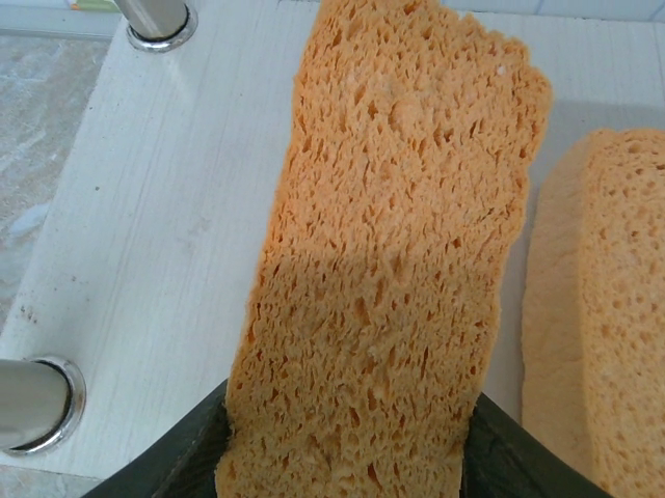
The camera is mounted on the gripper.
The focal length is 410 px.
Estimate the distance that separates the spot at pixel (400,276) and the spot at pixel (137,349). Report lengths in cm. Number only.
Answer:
10.3
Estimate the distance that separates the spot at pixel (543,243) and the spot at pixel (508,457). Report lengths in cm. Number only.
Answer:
8.5
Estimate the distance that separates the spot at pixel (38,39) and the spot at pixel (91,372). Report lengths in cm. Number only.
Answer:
25.3
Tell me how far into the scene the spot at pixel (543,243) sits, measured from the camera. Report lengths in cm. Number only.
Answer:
12.7
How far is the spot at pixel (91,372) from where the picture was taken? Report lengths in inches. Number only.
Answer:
5.2
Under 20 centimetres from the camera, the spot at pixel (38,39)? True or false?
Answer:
false
